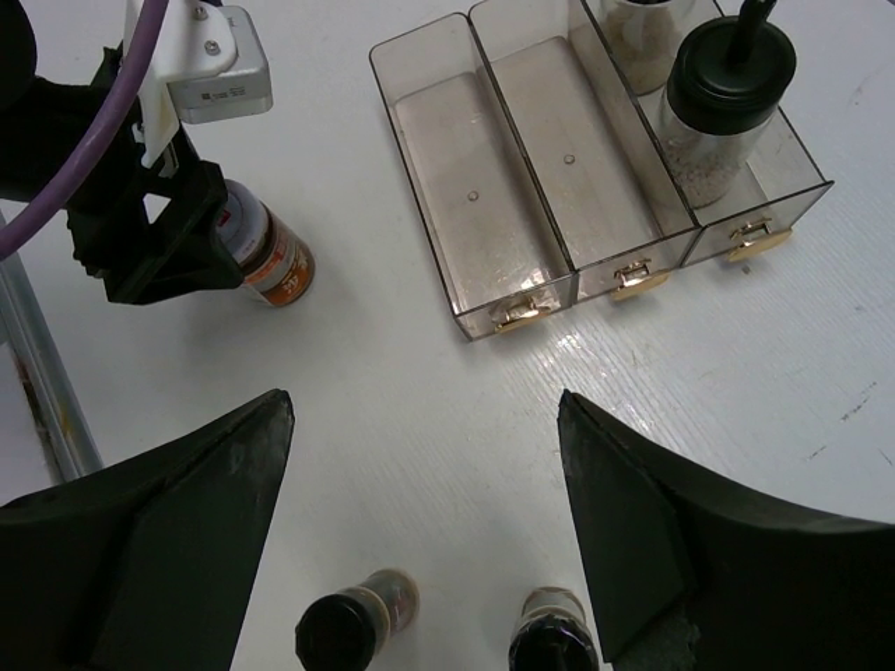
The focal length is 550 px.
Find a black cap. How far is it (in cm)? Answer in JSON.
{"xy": [719, 97], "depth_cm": 29.5}
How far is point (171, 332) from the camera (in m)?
0.45
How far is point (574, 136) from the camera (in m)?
0.43
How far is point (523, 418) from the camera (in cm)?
38.1
